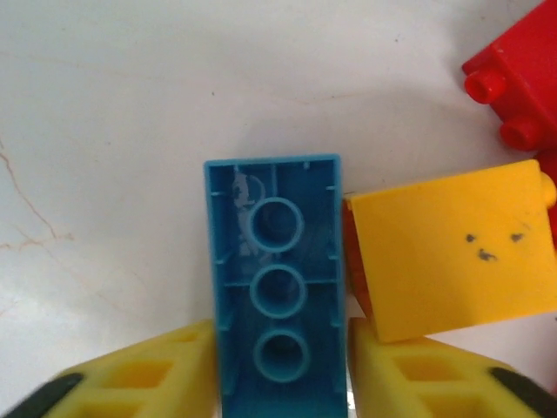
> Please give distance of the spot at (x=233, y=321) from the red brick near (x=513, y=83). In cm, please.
9 cm
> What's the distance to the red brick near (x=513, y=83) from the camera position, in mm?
83 mm
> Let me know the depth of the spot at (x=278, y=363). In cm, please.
8 cm
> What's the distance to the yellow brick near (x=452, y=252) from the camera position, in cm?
7 cm
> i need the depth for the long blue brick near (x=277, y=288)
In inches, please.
3 in
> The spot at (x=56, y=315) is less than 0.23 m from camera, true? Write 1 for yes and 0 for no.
1
